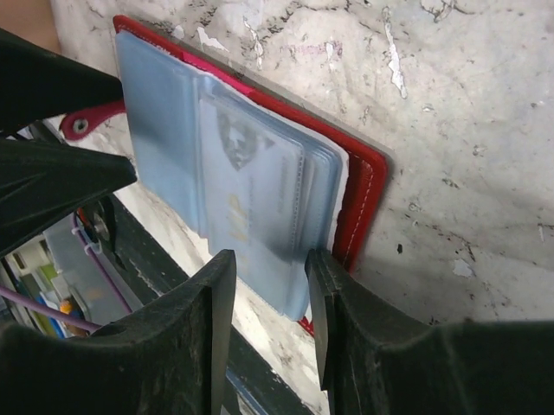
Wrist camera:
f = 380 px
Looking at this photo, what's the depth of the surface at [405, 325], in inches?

2.9 inches.

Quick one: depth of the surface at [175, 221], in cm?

25.7 centimeters.

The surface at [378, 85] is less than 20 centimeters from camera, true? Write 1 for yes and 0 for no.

1

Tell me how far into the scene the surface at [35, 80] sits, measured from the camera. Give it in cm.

19.0 centimeters.

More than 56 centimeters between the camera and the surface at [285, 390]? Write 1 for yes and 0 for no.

0

